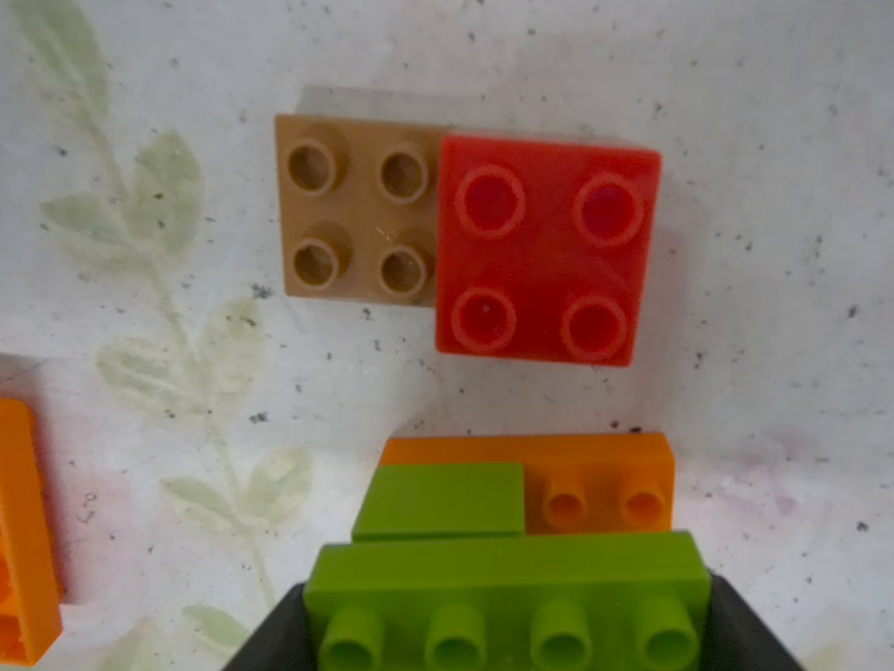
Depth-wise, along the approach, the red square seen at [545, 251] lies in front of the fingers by 0.4 inches.
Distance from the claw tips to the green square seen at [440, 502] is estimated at 0.8 inches.
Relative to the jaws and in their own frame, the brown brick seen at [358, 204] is 1.1 inches left, 2.3 inches up and 1.3 inches forward.
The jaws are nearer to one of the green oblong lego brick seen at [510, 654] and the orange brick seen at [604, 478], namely the green oblong lego brick.
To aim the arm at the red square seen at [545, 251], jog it 0.2 inches right and 2.3 inches up.
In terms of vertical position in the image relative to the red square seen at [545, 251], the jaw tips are further down.
